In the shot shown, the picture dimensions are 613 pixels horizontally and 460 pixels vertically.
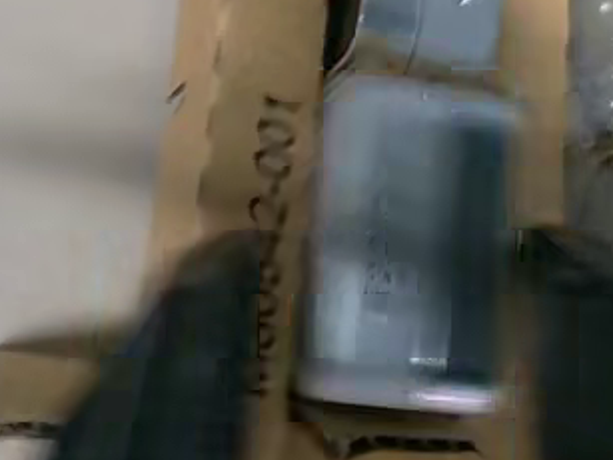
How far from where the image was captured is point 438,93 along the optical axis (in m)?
0.111

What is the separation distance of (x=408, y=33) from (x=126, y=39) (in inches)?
1.99

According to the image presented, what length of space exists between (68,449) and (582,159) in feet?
0.305

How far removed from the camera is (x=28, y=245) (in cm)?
12.3

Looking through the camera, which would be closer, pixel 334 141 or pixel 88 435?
pixel 88 435

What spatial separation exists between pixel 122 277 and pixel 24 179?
22mm

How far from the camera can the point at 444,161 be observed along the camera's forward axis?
0.109 m

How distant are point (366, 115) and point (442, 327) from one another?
3.0 cm

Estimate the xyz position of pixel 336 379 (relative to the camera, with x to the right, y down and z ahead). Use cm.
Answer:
(0.4, 1.9, 10.1)

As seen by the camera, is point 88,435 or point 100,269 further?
point 100,269

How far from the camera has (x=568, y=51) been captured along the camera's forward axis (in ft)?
0.428

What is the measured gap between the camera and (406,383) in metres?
0.103

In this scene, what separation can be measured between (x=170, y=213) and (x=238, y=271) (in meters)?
0.040

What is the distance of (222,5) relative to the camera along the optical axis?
0.113m

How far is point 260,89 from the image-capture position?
0.112 metres

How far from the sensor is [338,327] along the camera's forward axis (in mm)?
102

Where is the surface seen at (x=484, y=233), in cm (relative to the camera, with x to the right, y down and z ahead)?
(2.5, 0.0, 10.9)

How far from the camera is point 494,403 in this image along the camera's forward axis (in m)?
0.108

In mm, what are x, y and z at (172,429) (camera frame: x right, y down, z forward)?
(-11, 16, 65)

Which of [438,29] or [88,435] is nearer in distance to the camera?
[88,435]

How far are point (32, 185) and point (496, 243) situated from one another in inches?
2.82
